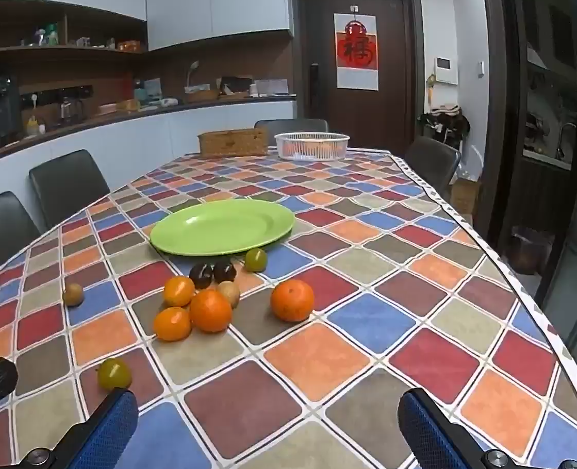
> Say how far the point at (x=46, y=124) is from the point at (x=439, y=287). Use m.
1.99
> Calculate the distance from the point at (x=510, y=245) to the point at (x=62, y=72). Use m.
3.13
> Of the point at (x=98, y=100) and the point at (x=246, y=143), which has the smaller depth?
point at (x=246, y=143)
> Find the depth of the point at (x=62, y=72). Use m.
1.43
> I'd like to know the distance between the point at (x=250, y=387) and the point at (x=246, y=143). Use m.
1.05
